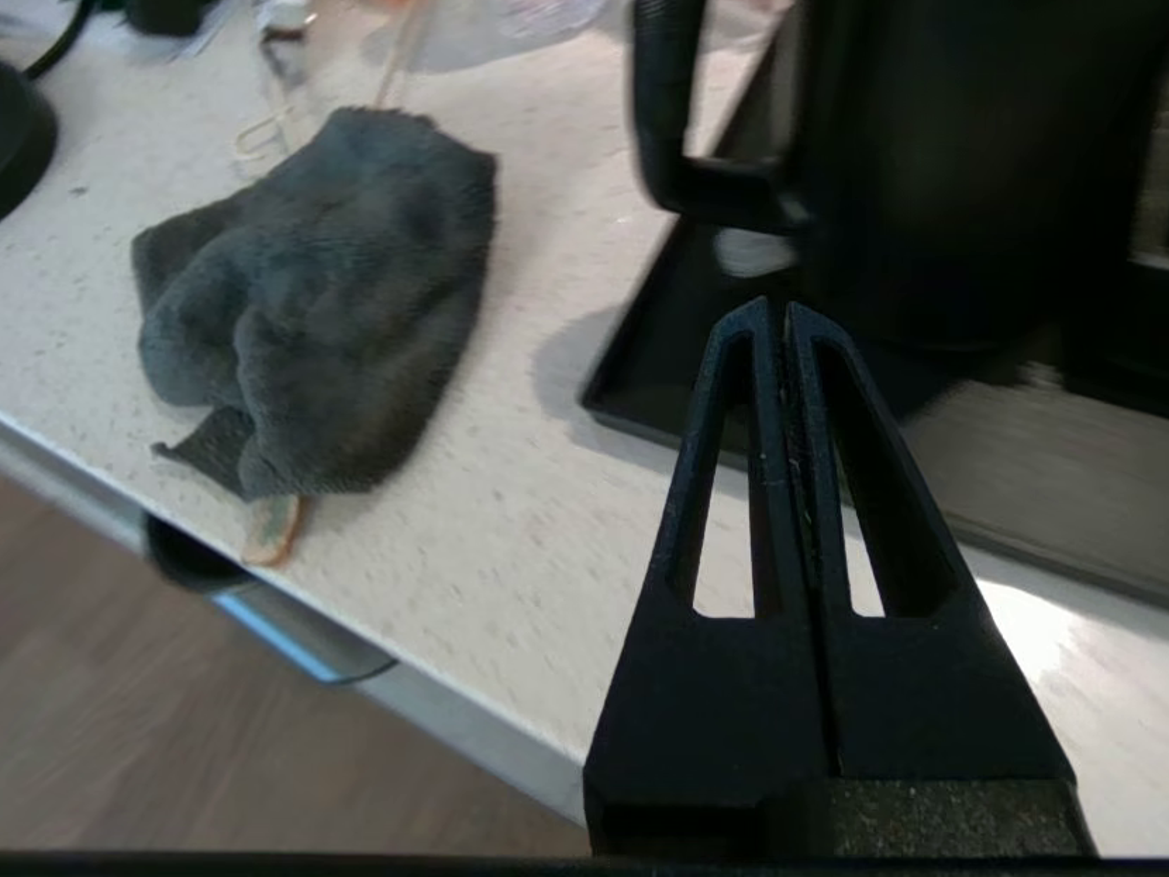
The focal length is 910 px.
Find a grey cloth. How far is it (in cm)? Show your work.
Position in the image: (313, 280)
Opposite edges: (144, 316), (481, 290)
Span in the image = sqrt((481 - 144)**2 + (316 - 290)**2) = 338 px
True span ~ 13.8 cm
Distance = focal length * true span / span in the image = 910 * 13.8 / 338 = 37.2 cm
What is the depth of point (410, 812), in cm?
107.1
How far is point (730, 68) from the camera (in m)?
0.458
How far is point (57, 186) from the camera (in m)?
0.444
